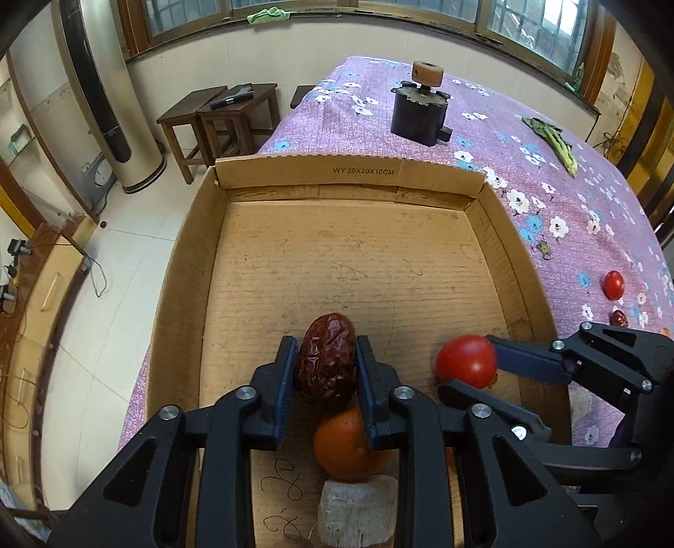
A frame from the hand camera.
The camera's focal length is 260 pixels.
### Does the wrinkled red date seen at (326, 360) have a width larger than 1cm?
yes

### distance from the tomato seen at (466, 358) to the wrinkled red date seen at (326, 360)?
around 6.7cm

### the tomato seen at (466, 358) vs the cardboard tray, which is further away
the cardboard tray

